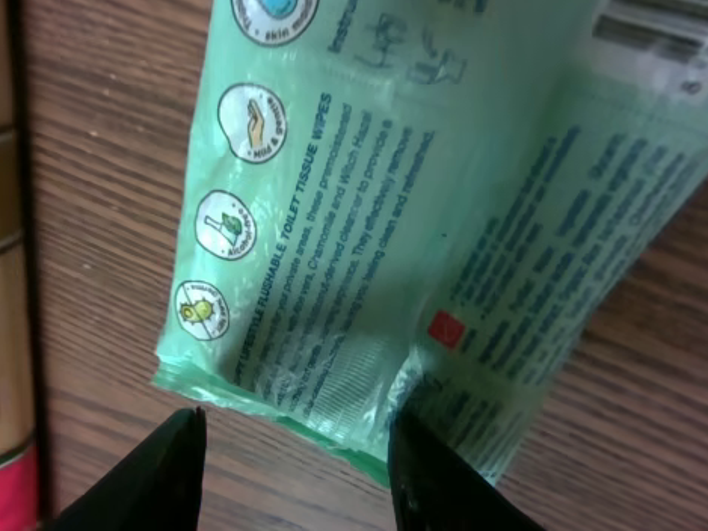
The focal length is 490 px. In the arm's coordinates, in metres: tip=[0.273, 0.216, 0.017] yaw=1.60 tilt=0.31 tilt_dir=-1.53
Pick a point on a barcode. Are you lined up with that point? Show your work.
Barcode: pixel (658, 20)
Where the gripper would land: (305, 415)
Gap right in the image ≈ 0.047 m
Gap up in the image ≈ 0.074 m
Image right, in the arm's axes = (cos(yaw), sin(yaw)) = (cos(1.60), sin(1.60)) = (-0.029, 1.000)
Image up, in the arm's axes = (-sin(yaw), cos(yaw)) = (-1.000, -0.029)
Move = gap right * image right + gap up * image up = 0.047 * (-0.029, 1.000) + 0.074 * (-1.000, -0.029) = (-0.075, 0.045) m
Target = tip + move = (0.273, 0.216) + (-0.075, 0.045) = (0.198, 0.261) m
Distance to move = sqrt((-0.075)^2 + 0.045^2) = 0.087 m
Lined up (within 0.02 m)? 0.087 >= 0.02, so no
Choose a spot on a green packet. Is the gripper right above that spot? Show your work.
Green packet: pixel (458, 139)
Where the gripper would land: (305, 415)
Gap right in the image ≈ 0.023 m
Gap up in the image ≈ 0.055 m
Image right, in the arm's axes = (cos(yaw), sin(yaw)) = (cos(1.60), sin(1.60)) = (-0.029, 1.000)
Image up, in the arm's axes = (-sin(yaw), cos(yaw)) = (-1.000, -0.029)
Move = gap right * image right + gap up * image up = 0.023 * (-0.029, 1.000) + 0.055 * (-1.000, -0.029) = (-0.056, 0.021) m
Target = tip + move = (0.273, 0.216) + (-0.056, 0.021) = (0.217, 0.237) m
Distance to move = sqrt((-0.056)^2 + 0.021^2) = 0.060 m
Lined up (within 0.02 m)? 0.060 >= 0.02, so no
